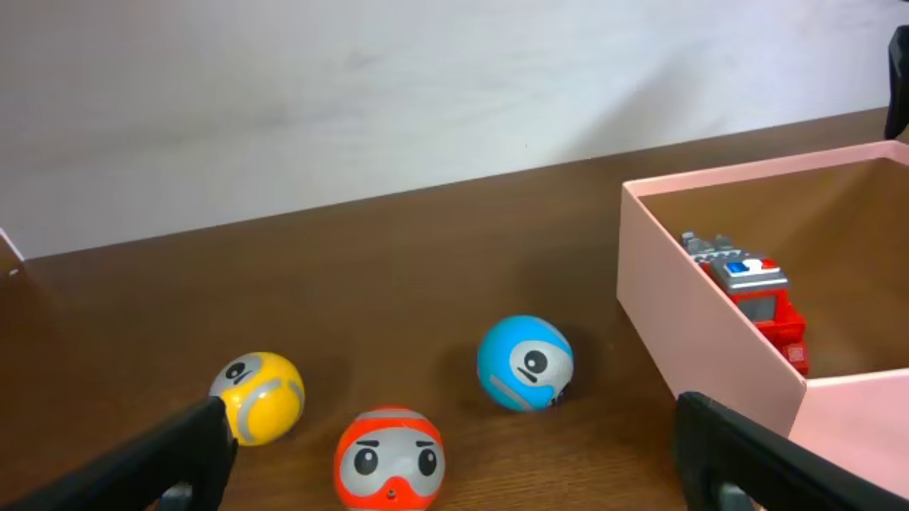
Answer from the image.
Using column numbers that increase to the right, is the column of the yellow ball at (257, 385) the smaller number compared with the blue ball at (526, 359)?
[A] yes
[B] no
[A] yes
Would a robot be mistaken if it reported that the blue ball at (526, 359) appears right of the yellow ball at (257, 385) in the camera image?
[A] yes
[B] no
[B] no
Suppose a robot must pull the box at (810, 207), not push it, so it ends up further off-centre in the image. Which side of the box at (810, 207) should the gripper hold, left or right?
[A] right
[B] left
[A] right
